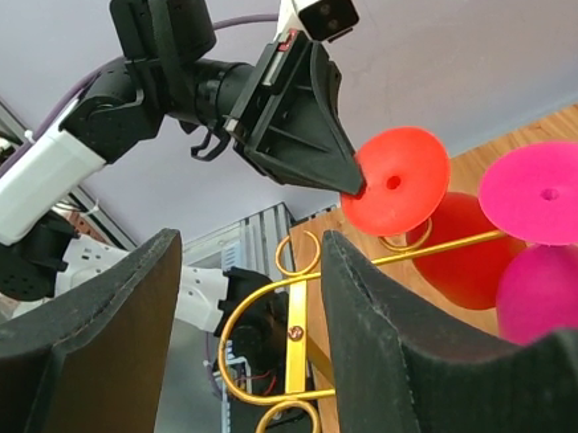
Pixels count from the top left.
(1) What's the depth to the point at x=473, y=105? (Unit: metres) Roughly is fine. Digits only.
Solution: 0.86
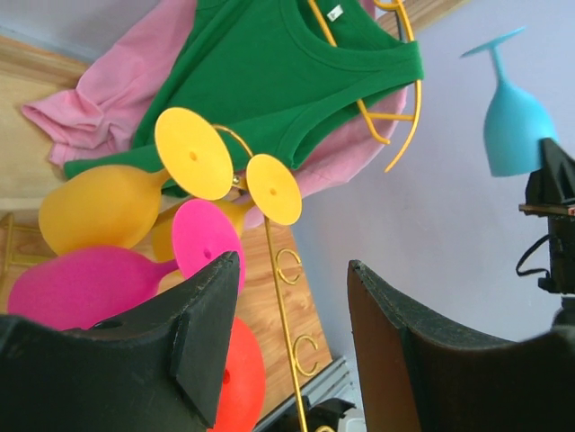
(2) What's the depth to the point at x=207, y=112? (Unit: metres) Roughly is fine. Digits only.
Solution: 0.53
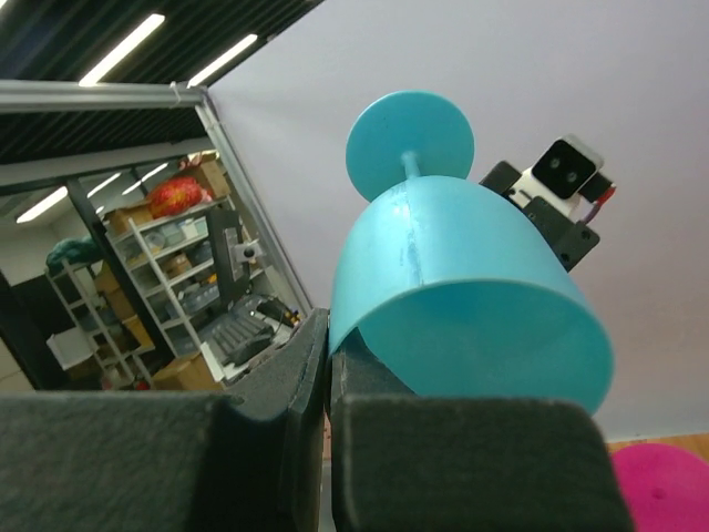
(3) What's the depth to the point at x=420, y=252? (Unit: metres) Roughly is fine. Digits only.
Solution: 0.11
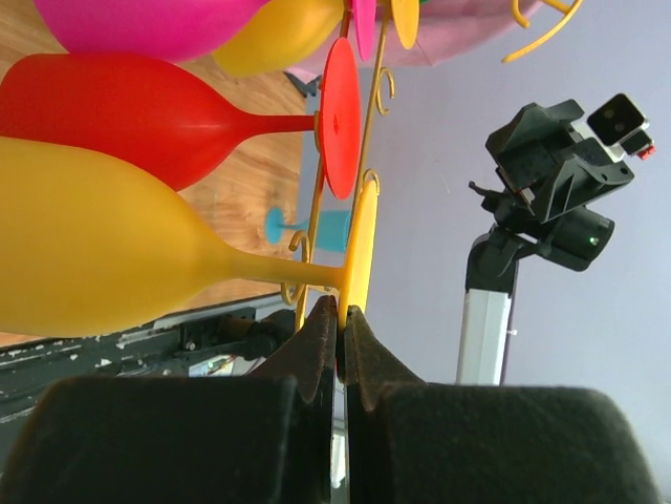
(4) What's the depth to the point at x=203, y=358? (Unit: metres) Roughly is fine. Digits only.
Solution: 0.66
